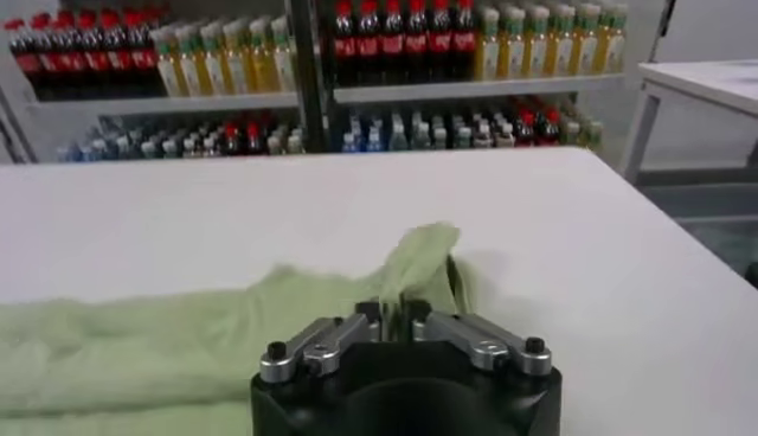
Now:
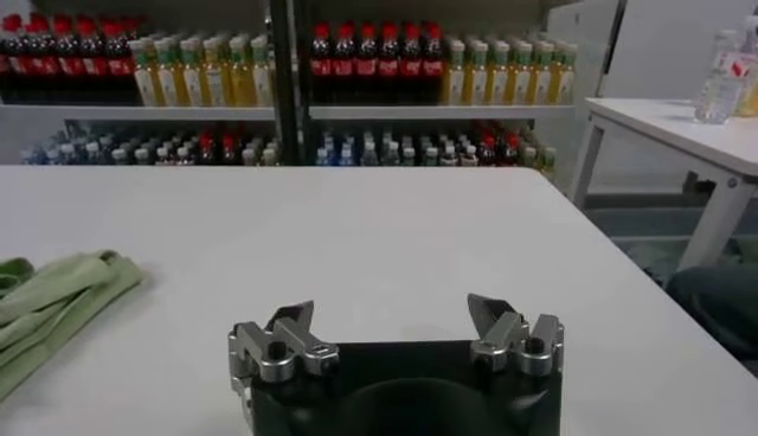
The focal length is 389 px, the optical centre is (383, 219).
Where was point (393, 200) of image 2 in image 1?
[423, 189]
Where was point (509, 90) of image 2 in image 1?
[550, 61]
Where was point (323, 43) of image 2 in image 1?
[346, 21]
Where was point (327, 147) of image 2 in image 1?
[354, 132]
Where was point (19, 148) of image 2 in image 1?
[55, 145]
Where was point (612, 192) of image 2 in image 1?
[664, 168]
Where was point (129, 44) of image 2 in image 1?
[151, 34]
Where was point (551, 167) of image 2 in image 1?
[597, 143]
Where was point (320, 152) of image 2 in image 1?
[346, 137]
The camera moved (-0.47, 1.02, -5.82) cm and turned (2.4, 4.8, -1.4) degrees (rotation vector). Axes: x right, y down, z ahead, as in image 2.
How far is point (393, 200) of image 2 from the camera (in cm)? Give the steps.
In image 1: (423, 189)
Lens distortion: small
With the camera's turn undone = (423, 189) rotated by (-2.4, -4.8, 1.4) degrees = (391, 206)
Disparity in y = 206 - 200 = 6 px, too small to triangulate
Depth ≈ 51.5 cm
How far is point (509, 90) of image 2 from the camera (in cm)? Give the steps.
In image 1: (550, 61)
Lens distortion: small
With the camera's turn undone = (550, 61) rotated by (-2.4, -4.8, 1.4) degrees = (514, 88)
Disparity in x = 514 - 509 = 5 px, too small to triangulate
Depth ≈ 127.1 cm
